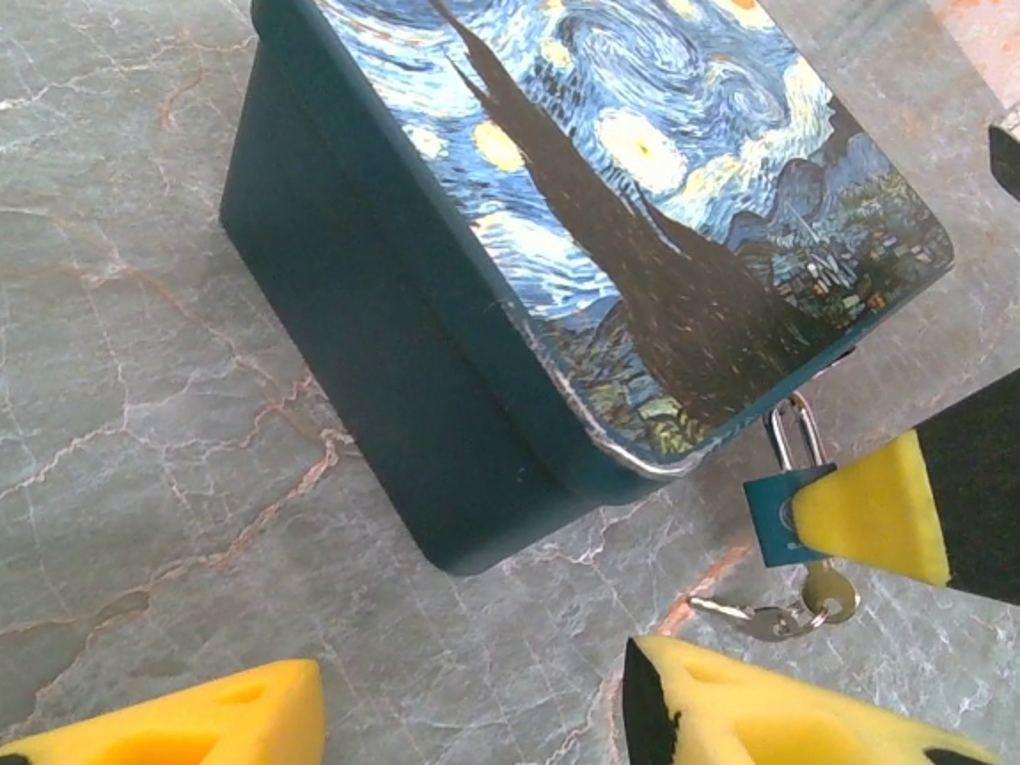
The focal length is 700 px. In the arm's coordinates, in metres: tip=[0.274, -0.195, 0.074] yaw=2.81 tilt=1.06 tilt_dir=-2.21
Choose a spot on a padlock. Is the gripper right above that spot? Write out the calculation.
Padlock: at (768, 515)
Going straight down, the gripper lands at: (331, 727)
Offset right in the image ≈ 0.111 m
Offset up in the image ≈ 0.056 m
Image right, in the arm's axes = (cos(yaw), sin(yaw)) = (cos(2.81), sin(2.81)) = (-0.946, 0.326)
Image up, in the arm's axes = (-sin(yaw), cos(yaw)) = (-0.326, -0.946)
Move = offset right × image right + offset up × image up = 0.111 × (-0.946, 0.326) + 0.056 × (-0.326, -0.946) = (-0.123, -0.017) m
New position = tip + move = (0.274, -0.195) + (-0.123, -0.017) = (0.151, -0.212) m
Distance to move = √((-0.123)² + (-0.017)²) = 0.124 m
Lined up (within 0.02 m)? 0.124 ≥ 0.02, so no
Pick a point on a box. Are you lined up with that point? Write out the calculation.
Box: at (385, 329)
Going straight down, the gripper lands at: (331, 727)
Offset right in the image ≈ -0.007 m (measured parallel to the ground, though from here the point appears right of the landing spot)
Offset up in the image ≈ 0.073 m
Image right, in the arm's axes = (cos(yaw), sin(yaw)) = (cos(2.81), sin(2.81)) = (-0.946, 0.326)
Image up, in the arm's axes = (-sin(yaw), cos(yaw)) = (-0.326, -0.946)
Move = offset right × image right + offset up × image up = -0.007 × (-0.946, 0.326) + 0.073 × (-0.326, -0.946) = (-0.017, -0.071) m
New position = tip + move = (0.274, -0.195) + (-0.017, -0.071) = (0.257, -0.266) m
Distance to move = √((-0.017)² + (-0.071)²) = 0.073 m
Lined up (within 0.02 m)? 0.073 ≥ 0.02, so no
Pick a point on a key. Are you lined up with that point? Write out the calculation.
Key: at (822, 590)
Going straight down, the gripper lands at: (331, 727)
Offset right in the image ≈ 0.139 m
Offset up in the image ≈ 0.042 m
Image right, in the arm's axes = (cos(yaw), sin(yaw)) = (cos(2.81), sin(2.81)) = (-0.946, 0.326)
Image up, in the arm's axes = (-sin(yaw), cos(yaw)) = (-0.326, -0.946)
Move = offset right × image right + offset up × image up = 0.139 × (-0.946, 0.326) + 0.042 × (-0.326, -0.946) = (-0.145, 0.006) m
New position = tip + move = (0.274, -0.195) + (-0.145, 0.006) = (0.129, -0.189) m
Distance to move = √((-0.145)² + 0.006²) = 0.145 m
Lined up (within 0.02 m)? 0.145 ≥ 0.02, so no
